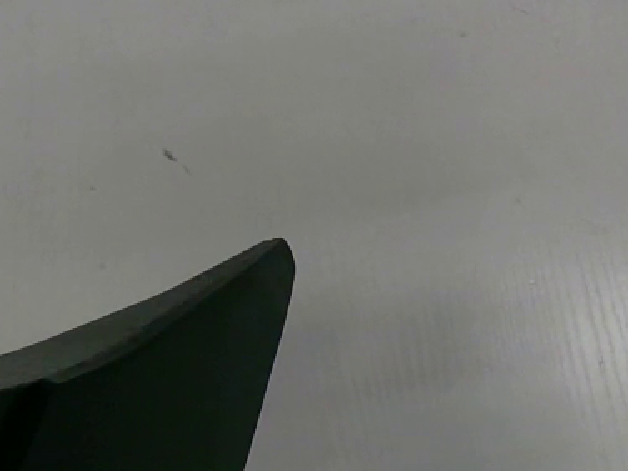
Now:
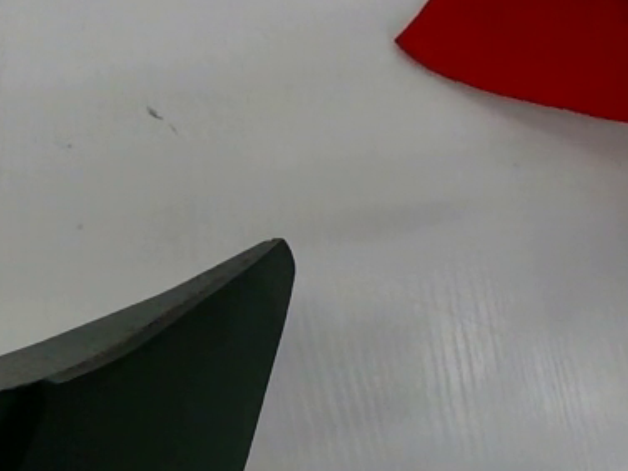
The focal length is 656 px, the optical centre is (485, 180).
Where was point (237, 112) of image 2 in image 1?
[246, 152]
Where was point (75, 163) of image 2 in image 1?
[97, 205]
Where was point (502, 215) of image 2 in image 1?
[503, 252]
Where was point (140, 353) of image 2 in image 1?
on the gripper
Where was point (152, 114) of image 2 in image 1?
[167, 155]
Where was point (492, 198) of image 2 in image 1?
[493, 235]
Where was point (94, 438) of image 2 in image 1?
on the gripper
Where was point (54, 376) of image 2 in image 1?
on the gripper
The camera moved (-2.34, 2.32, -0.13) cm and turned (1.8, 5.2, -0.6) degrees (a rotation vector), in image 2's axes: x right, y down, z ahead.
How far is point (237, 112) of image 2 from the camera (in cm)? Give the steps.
Same point in image 1: (246, 152)
Lens distortion: small
Corrected for the turn = (246, 152) rotated by (-1.8, -5.2, 0.6) degrees = (177, 169)
Parallax in x = 177 - 237 = -60 px
Pixels from centre = 177 - 485 = -308 px
Depth = (focal length × move right - pixels from centre × move ahead) / parallax = (656 × (-2.34) - (-308) × (-0.13)) / (-60) = (-1535.04 - 40.04) / (-60) = -1575.08 / (-60) = 26.3 cm
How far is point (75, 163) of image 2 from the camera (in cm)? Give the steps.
Same point in image 1: (97, 205)
Lens distortion: small
Corrected for the turn = (97, 205) rotated by (-1.8, -5.2, 0.6) degrees = (11, 223)
Parallax in x = 11 - 75 = -64 px
Pixels from centre = 11 - 485 = -474 px
Depth = (focal length × move right - pixels from centre × move ahead) / parallax = (656 × (-2.34) - (-474) × (-0.13)) / (-64) = (-1535.04 - 61.62) / (-64) = -1596.66 / (-64) = 24.9 cm
